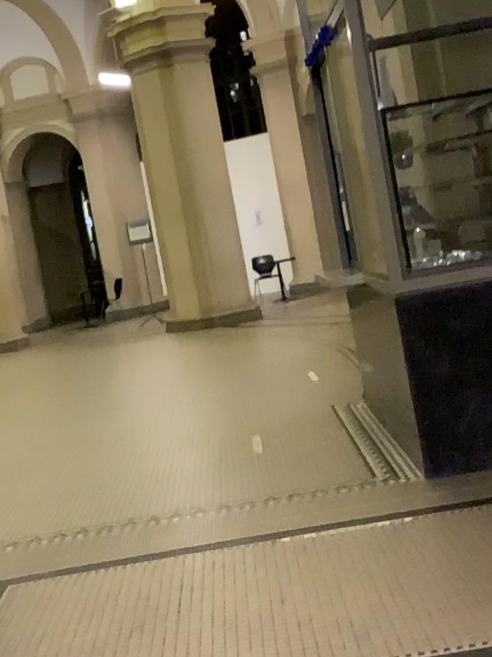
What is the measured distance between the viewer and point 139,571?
4979mm

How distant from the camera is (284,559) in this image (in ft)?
15.8

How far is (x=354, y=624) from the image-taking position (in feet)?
13.1

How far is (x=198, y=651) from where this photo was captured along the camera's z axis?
3970mm
